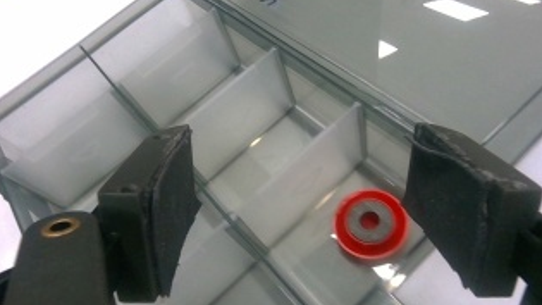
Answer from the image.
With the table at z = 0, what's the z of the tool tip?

2.2in.

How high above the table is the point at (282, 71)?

1.1in.

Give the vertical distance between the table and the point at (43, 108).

1.2in.

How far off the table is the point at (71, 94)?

1.0in.

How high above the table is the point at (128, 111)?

1.0in.

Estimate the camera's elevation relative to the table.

6.1in.

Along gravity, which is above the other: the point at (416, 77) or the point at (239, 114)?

The point at (239, 114).

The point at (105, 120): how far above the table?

1.2in.

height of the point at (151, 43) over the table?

0.9in.

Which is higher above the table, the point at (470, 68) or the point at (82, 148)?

The point at (82, 148).

